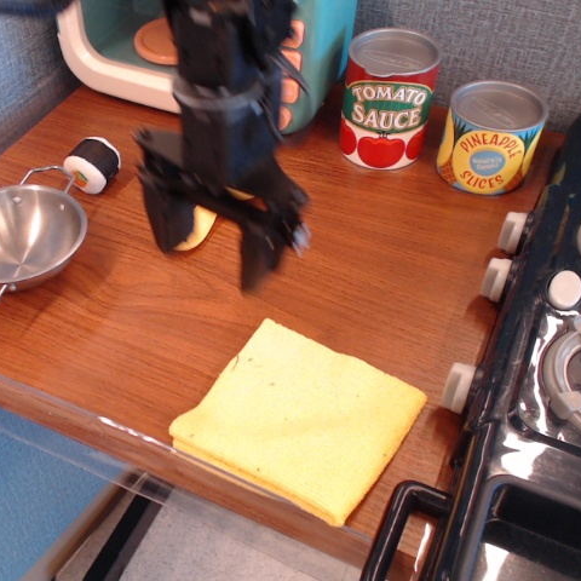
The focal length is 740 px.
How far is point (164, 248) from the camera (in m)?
0.403
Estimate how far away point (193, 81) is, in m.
0.317
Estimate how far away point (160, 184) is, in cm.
37.3
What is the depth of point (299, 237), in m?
0.348
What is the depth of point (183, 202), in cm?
39.7
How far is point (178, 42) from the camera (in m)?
0.308
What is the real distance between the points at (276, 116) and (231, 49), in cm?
6.2
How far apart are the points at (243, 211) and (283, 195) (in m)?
0.028
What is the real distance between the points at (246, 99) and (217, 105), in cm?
1.3
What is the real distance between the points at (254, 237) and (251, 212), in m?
0.016
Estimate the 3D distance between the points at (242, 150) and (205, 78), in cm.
4.2
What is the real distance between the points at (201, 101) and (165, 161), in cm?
6.9
